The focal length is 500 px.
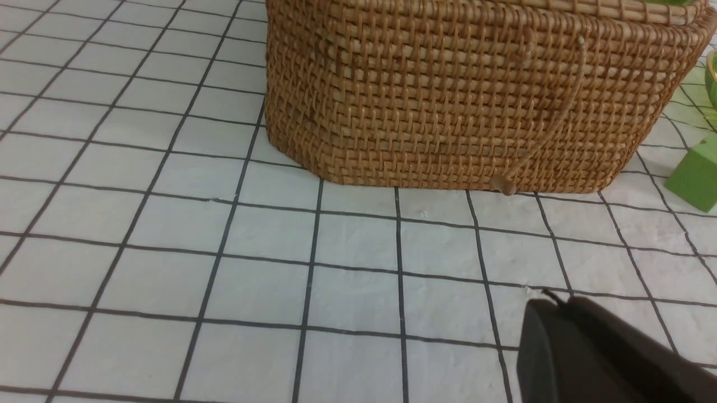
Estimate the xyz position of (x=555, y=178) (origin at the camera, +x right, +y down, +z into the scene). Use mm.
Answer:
(125, -19, 327)

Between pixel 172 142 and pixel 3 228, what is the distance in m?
0.102

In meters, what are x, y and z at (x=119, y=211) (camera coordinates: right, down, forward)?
(-0.129, 0.002, 0.270)

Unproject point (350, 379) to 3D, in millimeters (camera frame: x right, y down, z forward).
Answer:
(-5, 75, 223)

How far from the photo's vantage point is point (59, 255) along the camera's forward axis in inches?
9.69

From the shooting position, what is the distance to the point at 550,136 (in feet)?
0.964

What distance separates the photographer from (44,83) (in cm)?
34.0

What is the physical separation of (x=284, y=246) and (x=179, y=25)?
25.7 cm

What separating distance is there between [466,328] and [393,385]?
0.051 metres

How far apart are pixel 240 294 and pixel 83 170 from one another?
125 mm

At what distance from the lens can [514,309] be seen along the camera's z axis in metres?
0.264

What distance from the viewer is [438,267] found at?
0.276 meters

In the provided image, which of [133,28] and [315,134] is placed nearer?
[315,134]

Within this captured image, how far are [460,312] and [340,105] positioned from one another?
12.7 cm

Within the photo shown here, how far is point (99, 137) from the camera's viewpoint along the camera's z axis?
310 mm

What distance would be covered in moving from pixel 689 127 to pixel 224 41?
395mm

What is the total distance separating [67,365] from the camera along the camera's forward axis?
0.685 feet

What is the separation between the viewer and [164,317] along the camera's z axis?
0.231 m

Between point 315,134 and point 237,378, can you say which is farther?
point 315,134

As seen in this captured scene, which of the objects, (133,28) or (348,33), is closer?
(348,33)

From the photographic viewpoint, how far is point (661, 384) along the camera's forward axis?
0.278ft

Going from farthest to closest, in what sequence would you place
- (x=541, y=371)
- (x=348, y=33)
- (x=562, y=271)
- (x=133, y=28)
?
1. (x=133, y=28)
2. (x=562, y=271)
3. (x=348, y=33)
4. (x=541, y=371)

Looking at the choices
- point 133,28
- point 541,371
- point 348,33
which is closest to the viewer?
point 541,371
